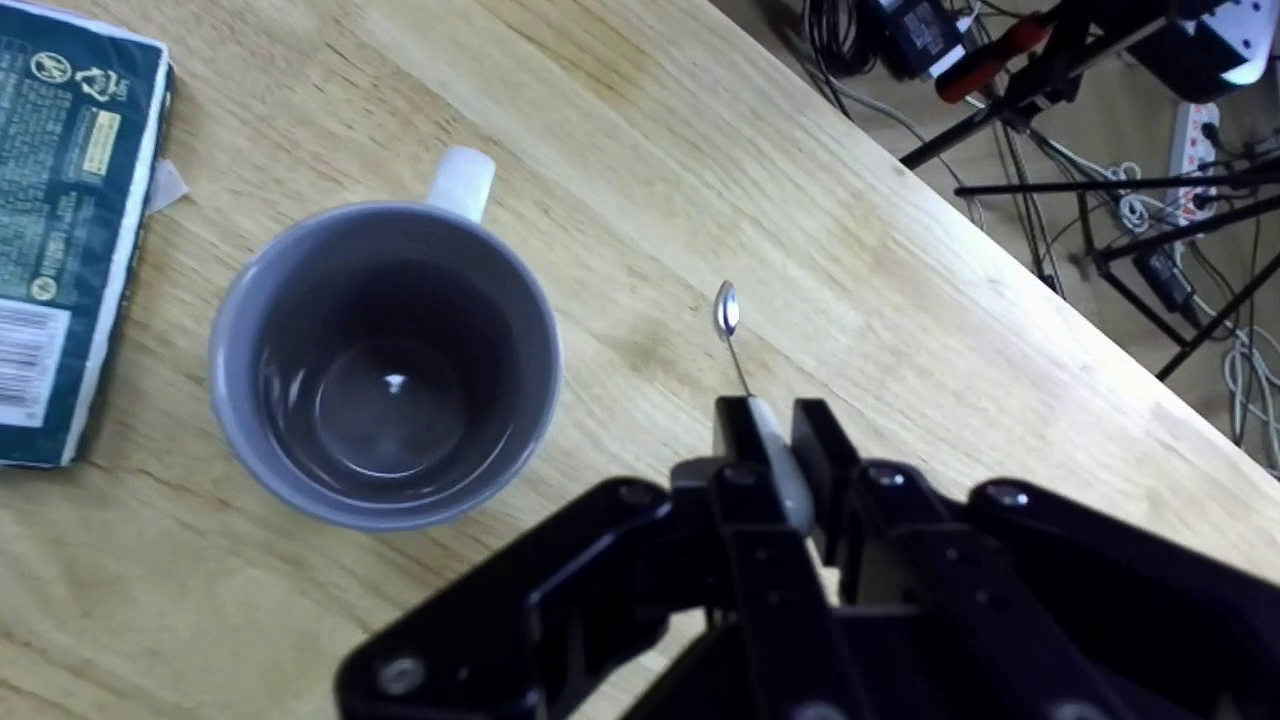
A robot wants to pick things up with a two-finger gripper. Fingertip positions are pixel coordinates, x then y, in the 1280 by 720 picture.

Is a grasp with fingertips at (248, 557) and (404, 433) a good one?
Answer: Yes

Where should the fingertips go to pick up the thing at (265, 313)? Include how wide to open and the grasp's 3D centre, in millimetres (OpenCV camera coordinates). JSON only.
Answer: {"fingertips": [[312, 549], [569, 358]], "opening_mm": 90, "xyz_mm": [-56, 24, 214]}

